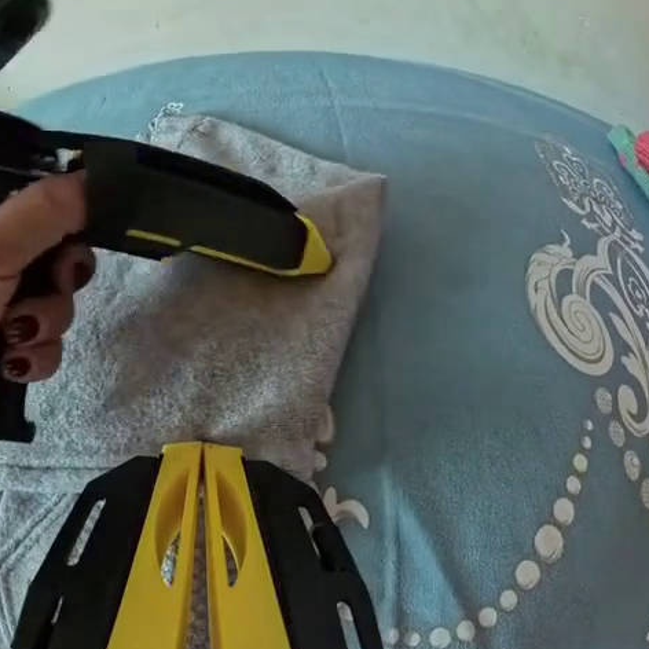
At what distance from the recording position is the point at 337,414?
0.990 ft

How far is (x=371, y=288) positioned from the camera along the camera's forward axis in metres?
0.362

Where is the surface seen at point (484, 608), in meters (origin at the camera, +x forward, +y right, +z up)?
(0.234, 0.137, -0.192)

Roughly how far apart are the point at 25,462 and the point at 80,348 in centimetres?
11.3

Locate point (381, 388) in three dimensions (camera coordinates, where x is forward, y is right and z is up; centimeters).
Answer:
(31.5, 4.6, -4.9)

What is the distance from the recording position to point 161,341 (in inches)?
11.78

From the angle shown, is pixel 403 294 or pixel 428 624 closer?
pixel 428 624

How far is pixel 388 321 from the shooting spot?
0.346m

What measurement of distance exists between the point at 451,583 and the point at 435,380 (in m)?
0.158

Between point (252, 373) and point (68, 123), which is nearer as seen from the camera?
point (252, 373)

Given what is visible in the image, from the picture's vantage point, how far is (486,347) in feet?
1.132

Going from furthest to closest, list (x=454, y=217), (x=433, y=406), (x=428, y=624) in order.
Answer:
(x=454, y=217) → (x=433, y=406) → (x=428, y=624)

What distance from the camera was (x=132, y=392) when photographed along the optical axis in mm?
277

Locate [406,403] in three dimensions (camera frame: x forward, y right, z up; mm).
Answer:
(311, 66, -59)

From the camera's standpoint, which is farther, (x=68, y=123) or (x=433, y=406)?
(x=68, y=123)

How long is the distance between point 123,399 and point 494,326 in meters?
0.328

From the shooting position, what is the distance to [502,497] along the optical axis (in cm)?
28.1

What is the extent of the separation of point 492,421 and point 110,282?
13.96 inches

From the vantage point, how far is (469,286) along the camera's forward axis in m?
0.377

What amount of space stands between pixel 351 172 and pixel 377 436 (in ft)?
0.889

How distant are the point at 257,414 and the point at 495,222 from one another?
1.109ft

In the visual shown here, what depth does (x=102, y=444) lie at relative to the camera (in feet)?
0.841

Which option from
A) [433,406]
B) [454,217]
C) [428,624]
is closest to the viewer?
[428,624]
